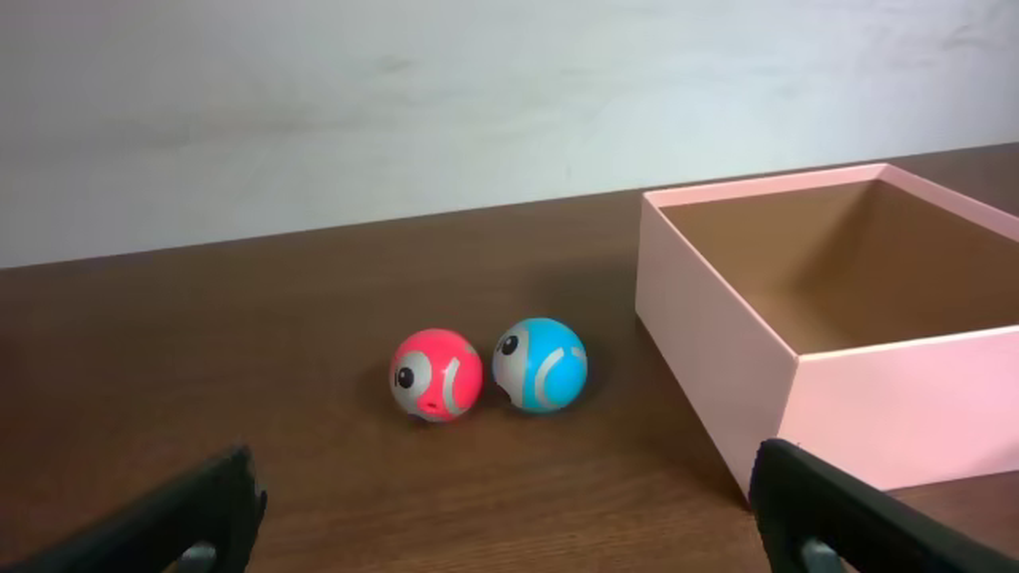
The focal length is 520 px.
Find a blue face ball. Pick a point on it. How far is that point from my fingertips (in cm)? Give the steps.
Where the fingertips would meet: pixel (506, 470), depth ≈ 9.5 cm
Blue face ball: pixel (538, 360), depth ≈ 30.2 cm
Ahead = object depth − fingertip depth = 30.2 − 9.5 = 20.7 cm
Right of the fingertips ≈ 1.7 cm
Down from the fingertips ≈ 0.8 cm
Total distance = √(ahead² + right² + down²) = √(20.7² + 1.7² + 0.8²) = 20.8 cm
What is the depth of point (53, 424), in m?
0.36
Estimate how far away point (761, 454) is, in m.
0.09
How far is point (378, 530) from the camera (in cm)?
27.3
